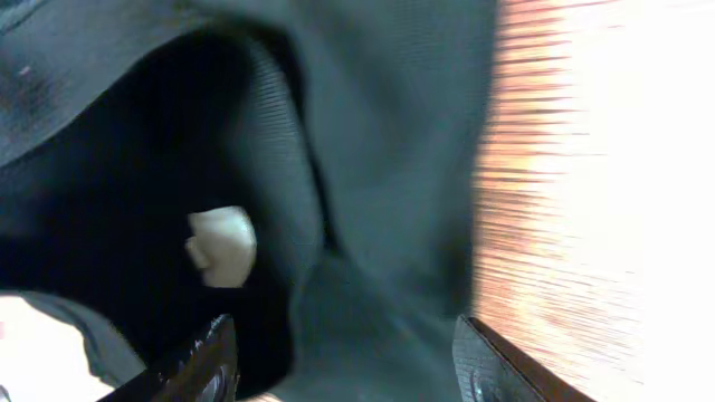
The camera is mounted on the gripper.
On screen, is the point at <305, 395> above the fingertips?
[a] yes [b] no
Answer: [b]
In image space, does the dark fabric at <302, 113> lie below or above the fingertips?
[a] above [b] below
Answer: [a]
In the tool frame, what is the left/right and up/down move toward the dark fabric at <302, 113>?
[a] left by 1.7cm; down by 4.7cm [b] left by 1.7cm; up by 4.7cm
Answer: [b]
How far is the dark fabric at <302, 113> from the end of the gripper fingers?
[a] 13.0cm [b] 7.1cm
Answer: [b]
